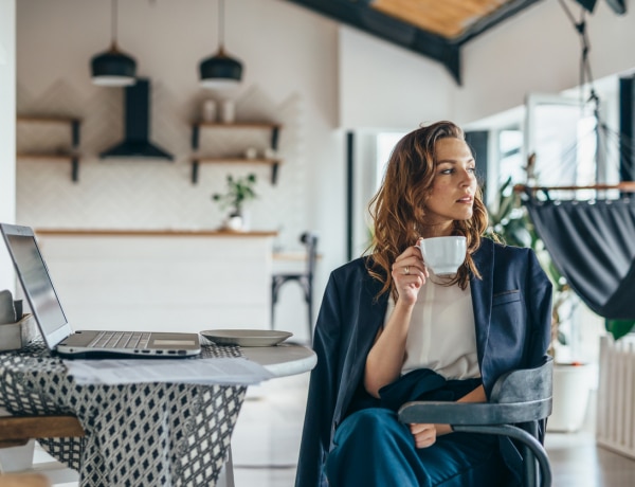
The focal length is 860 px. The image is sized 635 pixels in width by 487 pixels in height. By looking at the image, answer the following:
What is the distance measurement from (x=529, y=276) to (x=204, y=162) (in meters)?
6.19

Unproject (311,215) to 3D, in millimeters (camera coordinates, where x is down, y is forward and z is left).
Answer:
(-265, 8125, 55)

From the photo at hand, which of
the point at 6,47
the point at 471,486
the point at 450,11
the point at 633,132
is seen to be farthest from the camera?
the point at 450,11

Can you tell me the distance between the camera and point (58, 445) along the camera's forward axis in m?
1.78

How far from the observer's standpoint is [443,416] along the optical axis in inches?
63.7

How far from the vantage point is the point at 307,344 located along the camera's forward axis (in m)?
7.83

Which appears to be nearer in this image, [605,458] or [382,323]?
[382,323]

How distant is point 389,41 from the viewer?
7961mm

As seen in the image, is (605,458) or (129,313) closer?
(605,458)

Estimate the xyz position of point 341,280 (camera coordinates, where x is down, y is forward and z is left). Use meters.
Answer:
(0.09, 2.03, -0.06)

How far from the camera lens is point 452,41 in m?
7.81

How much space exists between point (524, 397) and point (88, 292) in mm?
4214

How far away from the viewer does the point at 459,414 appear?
1.63 meters

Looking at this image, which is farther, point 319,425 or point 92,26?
point 92,26

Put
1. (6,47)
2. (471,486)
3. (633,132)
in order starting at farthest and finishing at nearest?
1. (633,132)
2. (6,47)
3. (471,486)

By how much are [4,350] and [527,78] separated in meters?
5.26

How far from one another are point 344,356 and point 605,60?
3713 mm

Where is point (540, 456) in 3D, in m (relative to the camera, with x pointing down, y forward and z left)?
(0.41, 1.66, -0.43)

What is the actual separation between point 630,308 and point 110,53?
471 centimetres

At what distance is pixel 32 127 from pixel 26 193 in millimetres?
590

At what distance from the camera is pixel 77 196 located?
25.6 ft

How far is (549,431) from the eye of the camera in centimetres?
448

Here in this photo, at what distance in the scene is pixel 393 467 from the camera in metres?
1.63
